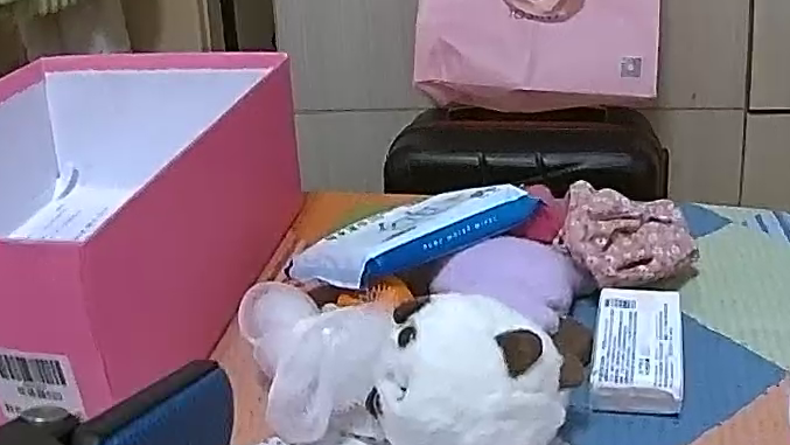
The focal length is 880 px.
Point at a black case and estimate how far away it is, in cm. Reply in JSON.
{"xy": [448, 147], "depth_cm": 111.8}
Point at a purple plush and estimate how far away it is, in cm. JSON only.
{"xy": [525, 275], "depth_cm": 44.6}
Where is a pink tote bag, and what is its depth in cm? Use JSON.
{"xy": [538, 0], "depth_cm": 112.0}
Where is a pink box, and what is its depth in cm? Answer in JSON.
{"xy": [85, 258], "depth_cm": 30.8}
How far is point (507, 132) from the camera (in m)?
1.136
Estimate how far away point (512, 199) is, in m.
0.483
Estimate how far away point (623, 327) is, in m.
0.414
